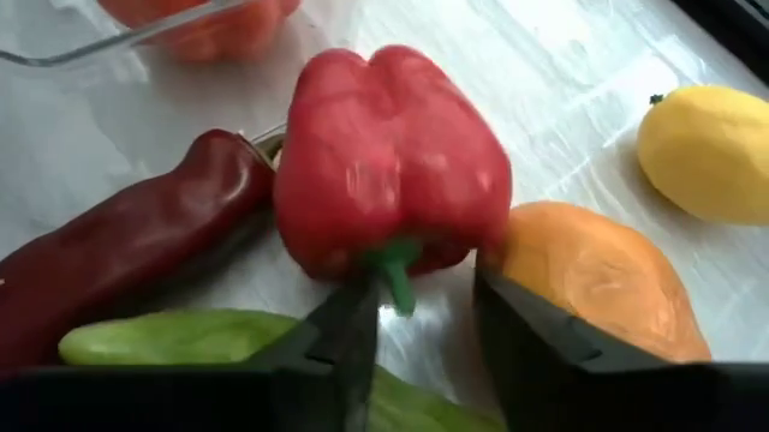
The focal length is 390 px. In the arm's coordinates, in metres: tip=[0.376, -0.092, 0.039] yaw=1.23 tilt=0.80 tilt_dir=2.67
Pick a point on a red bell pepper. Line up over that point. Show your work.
Red bell pepper: pixel (391, 168)
Going straight down, the gripper lands at: (396, 316)
Offset right in the picture: about -0.012 m
Offset up in the picture: about 0.023 m
Picture right, in the arm's axes = (cos(yaw), sin(yaw)) = (cos(1.23), sin(1.23)) = (0.334, 0.942)
Picture up, in the arm's axes = (-sin(yaw), cos(yaw)) = (-0.942, 0.334)
Move = offset right * picture right + offset up * picture up = -0.012 * (0.334, 0.942) + 0.023 * (-0.942, 0.334) = (-0.026, -0.004) m
New position = tip + move = (0.376, -0.092) + (-0.026, -0.004) = (0.350, -0.096) m
Distance to move = sqrt((-0.026)^2 + (-0.004)^2) = 0.026 m
Lined up before the move (within 0.02 m)? 0.026 >= 0.02, so no
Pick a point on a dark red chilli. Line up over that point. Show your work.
Dark red chilli: pixel (126, 245)
Going straight down, the gripper lands at: (396, 316)
Offset right in the picture: about -0.086 m
Offset up in the picture: about 0.011 m
Picture right, in the arm's axes = (cos(yaw), sin(yaw)) = (cos(1.23), sin(1.23)) = (0.334, 0.942)
Picture up, in the arm's axes = (-sin(yaw), cos(yaw)) = (-0.942, 0.334)
Move = offset right * picture right + offset up * picture up = -0.086 * (0.334, 0.942) + 0.011 * (-0.942, 0.334) = (-0.039, -0.077) m
New position = tip + move = (0.376, -0.092) + (-0.039, -0.077) = (0.337, -0.169) m
Distance to move = sqrt((-0.039)^2 + (-0.077)^2) = 0.086 m
Lined up before the move (within 0.02 m)? 0.086 >= 0.02, so no
